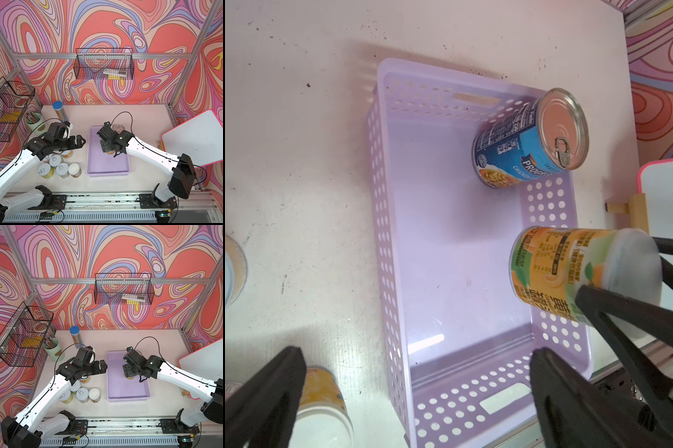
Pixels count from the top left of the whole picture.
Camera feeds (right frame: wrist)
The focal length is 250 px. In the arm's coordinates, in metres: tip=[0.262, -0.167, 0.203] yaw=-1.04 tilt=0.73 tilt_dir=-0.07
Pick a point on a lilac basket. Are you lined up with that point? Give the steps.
Lilac basket: pixel (444, 252)
Spot straight below the gripper: (334, 291)
Gap right in the image ≈ 0.136 m
Gap up in the image ≈ 0.037 m
Image right, in the arm's axes = (cos(yaw), sin(yaw)) = (cos(-1.04), sin(-1.04)) = (0.506, -0.862)
Image up, in the arm's axes = (-sin(yaw), cos(yaw)) = (0.862, 0.506)
Move = gap right · image right + gap up · image up = 0.136 · (0.506, -0.862) + 0.037 · (0.862, 0.506) = (0.101, -0.099) m
New position = tip + move = (0.262, -0.167) + (0.101, -0.099) = (0.363, -0.266) m
Distance to move = √(0.101² + (-0.099)²) = 0.141 m
Lined up (within 0.02 m)? 0.141 ≥ 0.02, so no
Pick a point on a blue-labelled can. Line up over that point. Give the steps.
Blue-labelled can: pixel (514, 155)
Spot straight below the gripper: (334, 291)
Gap right in the image ≈ 0.186 m
Gap up in the image ≈ 0.143 m
Image right, in the arm's axes = (cos(yaw), sin(yaw)) = (cos(-1.04), sin(-1.04)) = (0.506, -0.862)
Image up, in the arm's axes = (-sin(yaw), cos(yaw)) = (0.862, 0.506)
Move = gap right · image right + gap up · image up = 0.186 · (0.506, -0.862) + 0.143 · (0.862, 0.506) = (0.217, -0.088) m
New position = tip + move = (0.262, -0.167) + (0.217, -0.088) = (0.479, -0.255) m
Distance to move = √(0.217² + (-0.088)²) = 0.234 m
Lined up to begin with (within 0.02 m)? 0.234 ≥ 0.02, so no
